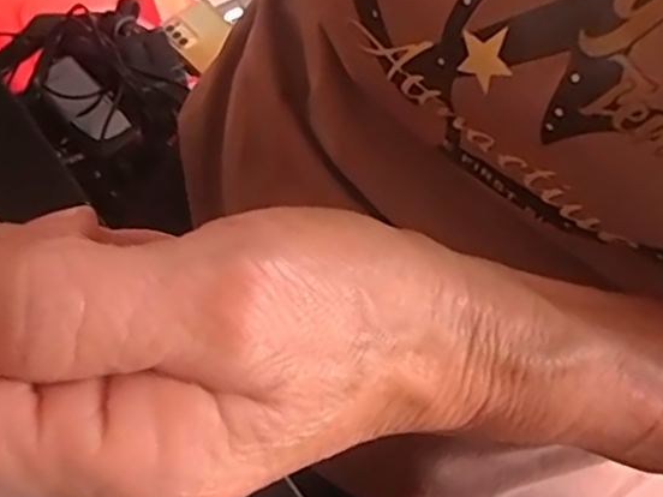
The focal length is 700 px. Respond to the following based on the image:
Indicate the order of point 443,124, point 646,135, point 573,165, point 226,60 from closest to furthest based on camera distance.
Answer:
point 646,135 → point 573,165 → point 443,124 → point 226,60

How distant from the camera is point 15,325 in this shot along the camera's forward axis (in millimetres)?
99

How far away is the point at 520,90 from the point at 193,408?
112 millimetres

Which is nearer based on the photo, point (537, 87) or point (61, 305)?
point (61, 305)

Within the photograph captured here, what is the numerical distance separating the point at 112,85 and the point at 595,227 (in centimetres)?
59.7

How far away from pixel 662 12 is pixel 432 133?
7.5cm

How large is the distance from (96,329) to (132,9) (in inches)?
29.28

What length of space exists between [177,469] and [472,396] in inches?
2.67

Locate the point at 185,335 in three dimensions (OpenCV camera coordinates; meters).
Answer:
(-0.022, 0.013, 0.105)

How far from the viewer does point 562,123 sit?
0.17m

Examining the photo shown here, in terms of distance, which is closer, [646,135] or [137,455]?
[137,455]

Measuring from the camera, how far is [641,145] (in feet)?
0.53

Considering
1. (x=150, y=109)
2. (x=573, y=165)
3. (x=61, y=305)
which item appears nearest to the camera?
(x=61, y=305)

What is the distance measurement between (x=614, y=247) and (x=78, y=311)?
143 millimetres

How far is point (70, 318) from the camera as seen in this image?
10.1 cm

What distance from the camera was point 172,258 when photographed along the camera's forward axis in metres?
0.11

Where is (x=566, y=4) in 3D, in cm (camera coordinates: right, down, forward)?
(5.1, -5.3, 16.6)

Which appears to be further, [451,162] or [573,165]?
[451,162]

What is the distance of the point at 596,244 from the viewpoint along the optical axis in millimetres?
196

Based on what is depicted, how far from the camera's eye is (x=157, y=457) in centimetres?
10.4

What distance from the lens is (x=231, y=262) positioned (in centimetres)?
10.8

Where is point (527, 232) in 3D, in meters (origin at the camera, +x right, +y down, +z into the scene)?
(0.056, -0.004, 0.210)

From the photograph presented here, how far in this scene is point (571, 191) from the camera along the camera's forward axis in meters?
0.19
